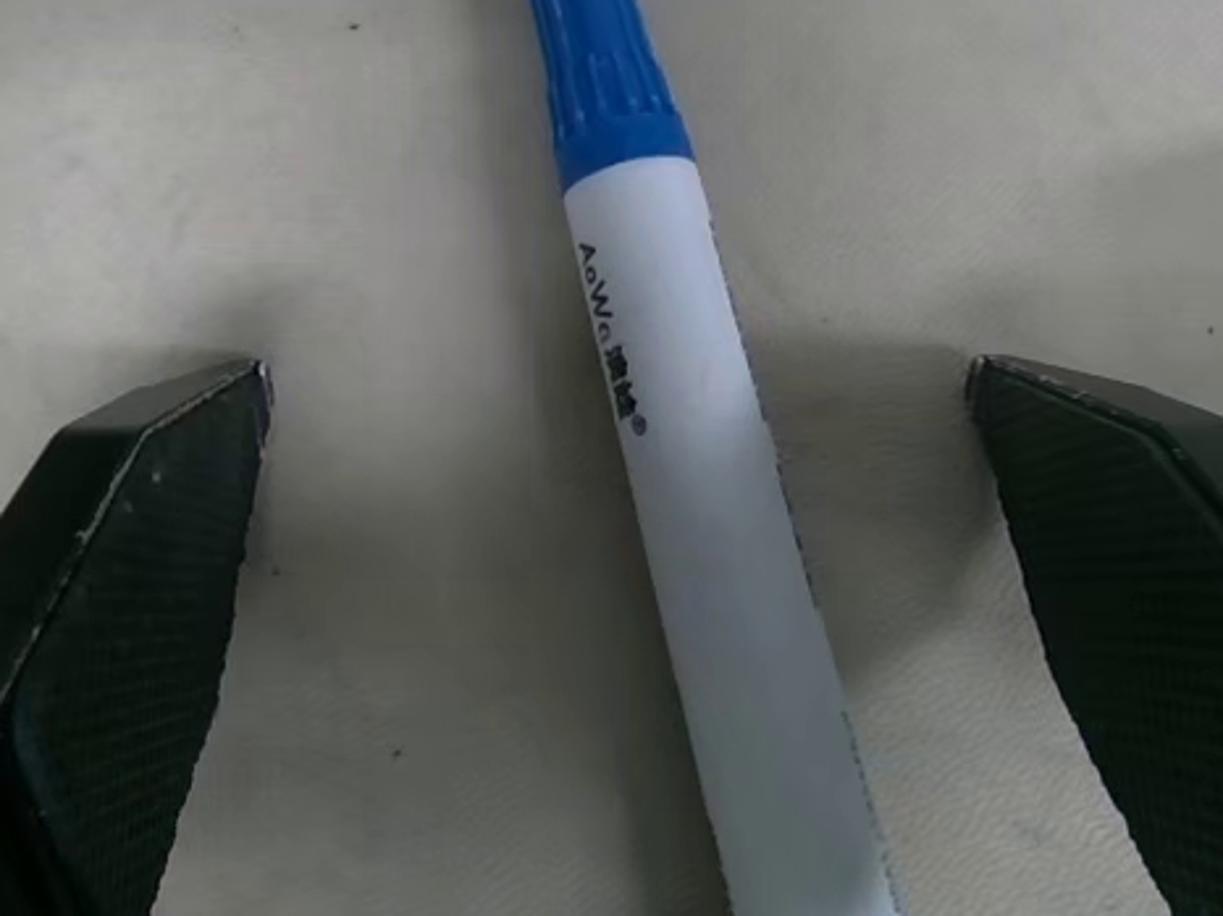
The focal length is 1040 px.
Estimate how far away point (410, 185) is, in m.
0.111
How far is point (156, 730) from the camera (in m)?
0.073
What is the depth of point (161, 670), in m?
0.074
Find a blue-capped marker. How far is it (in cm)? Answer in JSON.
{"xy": [675, 384], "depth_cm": 9.1}
